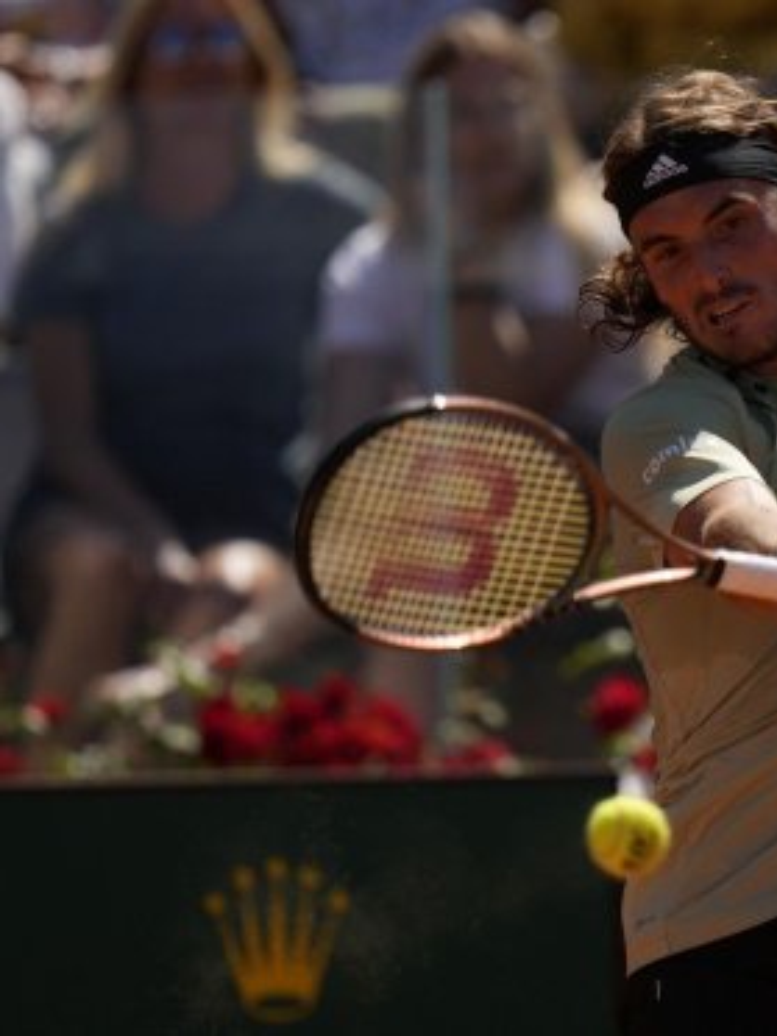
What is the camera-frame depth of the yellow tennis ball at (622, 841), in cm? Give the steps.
Opposite edges: (584, 836), (671, 836)
Actual span parallel to the image plane ≈ 10.1 cm
Span in pixels = 671 − 584 = 87 px
Focal length ≈ 6690 px
Depth = focal length × actual span / span in pixels = 6690 × 10.1 / 87 = 776.7 cm
